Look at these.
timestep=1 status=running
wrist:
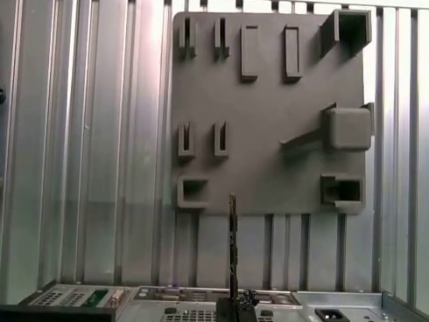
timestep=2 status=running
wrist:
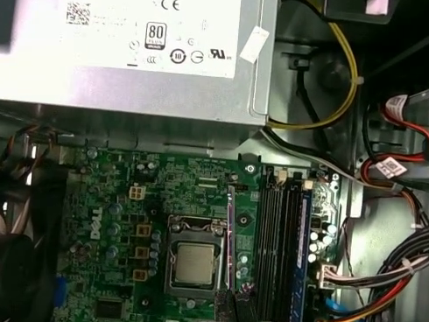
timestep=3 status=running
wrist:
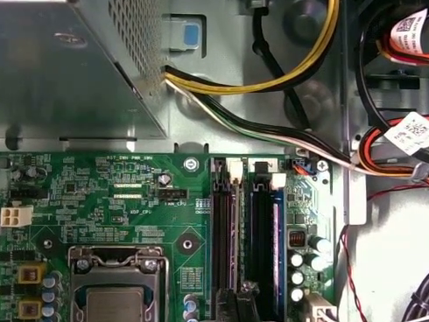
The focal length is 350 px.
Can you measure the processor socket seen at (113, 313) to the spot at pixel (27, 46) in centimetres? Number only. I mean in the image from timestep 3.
15

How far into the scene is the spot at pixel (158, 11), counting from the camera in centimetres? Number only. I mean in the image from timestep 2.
15

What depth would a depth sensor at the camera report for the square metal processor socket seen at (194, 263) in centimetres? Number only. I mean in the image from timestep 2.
28

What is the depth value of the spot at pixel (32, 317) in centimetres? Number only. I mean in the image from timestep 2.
21

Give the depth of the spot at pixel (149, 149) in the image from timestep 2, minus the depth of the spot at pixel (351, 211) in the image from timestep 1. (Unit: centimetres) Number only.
-7

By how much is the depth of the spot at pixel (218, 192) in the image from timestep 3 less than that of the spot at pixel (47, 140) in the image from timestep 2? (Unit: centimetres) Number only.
5

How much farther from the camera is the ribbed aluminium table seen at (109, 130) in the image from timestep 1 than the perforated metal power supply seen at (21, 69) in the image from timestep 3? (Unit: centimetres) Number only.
29

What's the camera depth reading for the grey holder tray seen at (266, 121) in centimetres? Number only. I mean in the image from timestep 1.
37

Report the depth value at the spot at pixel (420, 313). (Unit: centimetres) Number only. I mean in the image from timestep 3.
15

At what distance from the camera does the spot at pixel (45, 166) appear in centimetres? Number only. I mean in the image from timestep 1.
37

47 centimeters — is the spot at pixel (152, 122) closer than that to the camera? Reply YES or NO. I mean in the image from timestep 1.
YES

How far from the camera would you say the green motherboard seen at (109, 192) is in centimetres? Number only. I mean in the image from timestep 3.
19

